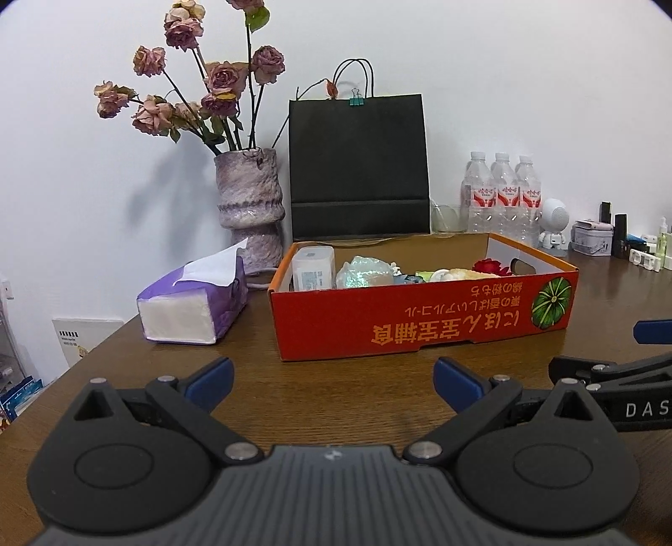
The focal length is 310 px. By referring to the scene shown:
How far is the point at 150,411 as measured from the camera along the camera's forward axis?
79 mm

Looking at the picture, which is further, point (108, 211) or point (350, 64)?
point (108, 211)

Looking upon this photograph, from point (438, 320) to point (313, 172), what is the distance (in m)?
0.374

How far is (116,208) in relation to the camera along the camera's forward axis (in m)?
0.685

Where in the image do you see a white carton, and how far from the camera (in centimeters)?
(313,269), 31.9 centimeters

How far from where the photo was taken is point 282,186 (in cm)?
64.2

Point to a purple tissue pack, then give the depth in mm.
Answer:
(195, 305), 308 mm

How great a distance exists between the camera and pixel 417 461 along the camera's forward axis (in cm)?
5.6

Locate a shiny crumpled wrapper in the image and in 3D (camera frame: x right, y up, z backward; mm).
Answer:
(363, 273), at (29, 9, -299)

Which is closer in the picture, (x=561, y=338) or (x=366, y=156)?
(x=561, y=338)

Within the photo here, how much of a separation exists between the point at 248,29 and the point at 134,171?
50.6 cm

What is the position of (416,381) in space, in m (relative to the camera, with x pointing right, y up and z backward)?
(0.068, -0.081, -0.243)

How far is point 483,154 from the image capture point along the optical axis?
57.1cm

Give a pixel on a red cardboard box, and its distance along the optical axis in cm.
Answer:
[420,324], 27.4 cm

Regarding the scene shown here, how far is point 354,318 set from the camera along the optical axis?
27.1 centimetres

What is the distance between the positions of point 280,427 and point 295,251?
28.2 centimetres

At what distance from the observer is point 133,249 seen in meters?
0.716

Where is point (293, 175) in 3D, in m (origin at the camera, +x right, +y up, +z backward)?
(-0.072, 0.191, -0.536)

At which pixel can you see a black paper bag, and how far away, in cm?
(357,168), 53.4 cm

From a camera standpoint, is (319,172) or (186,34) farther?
(319,172)

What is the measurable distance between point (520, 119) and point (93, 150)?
112.6 cm

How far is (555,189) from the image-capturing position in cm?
61.3
